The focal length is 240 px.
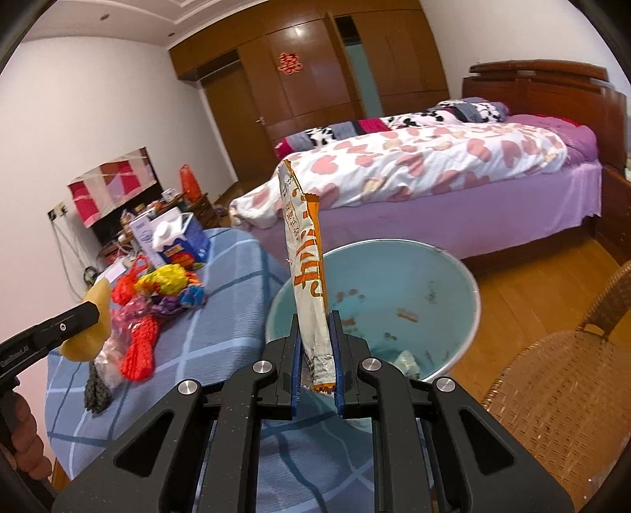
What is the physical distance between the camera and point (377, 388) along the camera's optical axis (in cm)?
6.7

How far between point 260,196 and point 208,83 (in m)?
3.736

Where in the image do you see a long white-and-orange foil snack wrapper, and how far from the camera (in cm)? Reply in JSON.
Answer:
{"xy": [305, 268], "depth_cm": 11.3}

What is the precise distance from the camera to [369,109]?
9.075 ft

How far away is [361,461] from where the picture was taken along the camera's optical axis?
0.244 meters

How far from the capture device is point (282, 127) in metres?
2.963

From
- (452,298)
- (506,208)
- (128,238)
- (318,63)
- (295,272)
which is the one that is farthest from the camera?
(318,63)

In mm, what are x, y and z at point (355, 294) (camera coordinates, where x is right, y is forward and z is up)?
(64, 359, -54)

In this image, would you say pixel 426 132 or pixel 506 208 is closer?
pixel 506 208

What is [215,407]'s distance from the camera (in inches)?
2.42

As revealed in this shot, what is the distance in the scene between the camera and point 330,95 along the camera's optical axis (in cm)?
265.3

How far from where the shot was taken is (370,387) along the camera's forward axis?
0.070 meters

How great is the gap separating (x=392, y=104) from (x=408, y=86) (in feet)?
1.257

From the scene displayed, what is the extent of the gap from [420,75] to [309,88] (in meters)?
1.572

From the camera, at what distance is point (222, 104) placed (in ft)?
10.450

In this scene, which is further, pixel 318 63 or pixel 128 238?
pixel 318 63

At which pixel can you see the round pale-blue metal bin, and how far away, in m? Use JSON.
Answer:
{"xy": [454, 261], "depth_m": 0.236}

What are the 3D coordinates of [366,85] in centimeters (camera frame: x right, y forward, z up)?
(71.4, 258.0, 229.1)

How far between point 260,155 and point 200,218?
81.12 inches

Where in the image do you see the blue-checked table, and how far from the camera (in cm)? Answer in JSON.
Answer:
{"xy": [236, 276], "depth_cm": 31.9}
